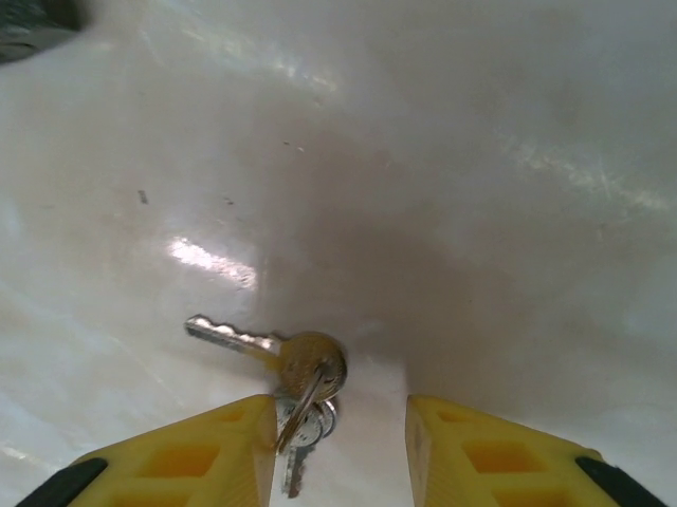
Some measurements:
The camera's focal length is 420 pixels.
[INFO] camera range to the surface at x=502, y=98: 72 millimetres
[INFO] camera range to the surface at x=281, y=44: 75 millimetres
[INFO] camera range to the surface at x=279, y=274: 92 millimetres
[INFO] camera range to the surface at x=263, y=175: 84 millimetres
